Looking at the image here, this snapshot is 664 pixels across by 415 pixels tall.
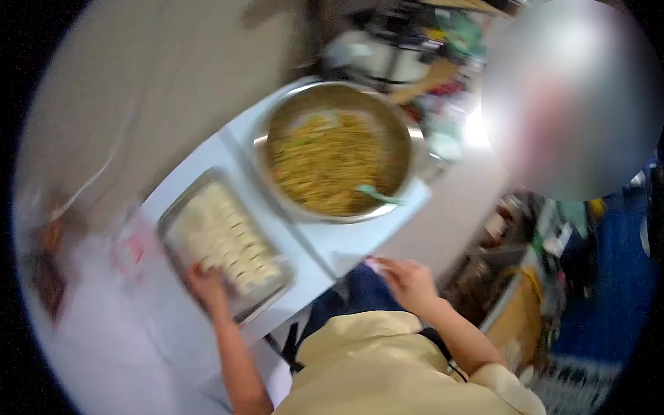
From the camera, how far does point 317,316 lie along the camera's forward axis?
48.9 centimetres

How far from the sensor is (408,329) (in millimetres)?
352

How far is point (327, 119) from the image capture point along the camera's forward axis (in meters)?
0.548

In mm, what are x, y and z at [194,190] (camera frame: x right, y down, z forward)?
(-341, -45, 454)

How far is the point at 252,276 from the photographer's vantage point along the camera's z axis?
1.456 ft

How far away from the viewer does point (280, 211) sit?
1.604 ft

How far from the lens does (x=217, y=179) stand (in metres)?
0.469

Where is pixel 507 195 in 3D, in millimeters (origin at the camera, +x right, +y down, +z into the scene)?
(1399, -111, 1294)

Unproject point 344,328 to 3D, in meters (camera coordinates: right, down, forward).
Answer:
(0.022, 0.225, 0.355)

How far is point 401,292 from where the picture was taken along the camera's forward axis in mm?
316

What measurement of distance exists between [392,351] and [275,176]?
17.26 inches

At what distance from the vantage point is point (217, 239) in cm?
44.8

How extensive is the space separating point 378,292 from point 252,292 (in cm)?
29.0

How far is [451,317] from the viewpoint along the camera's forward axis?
0.287 m
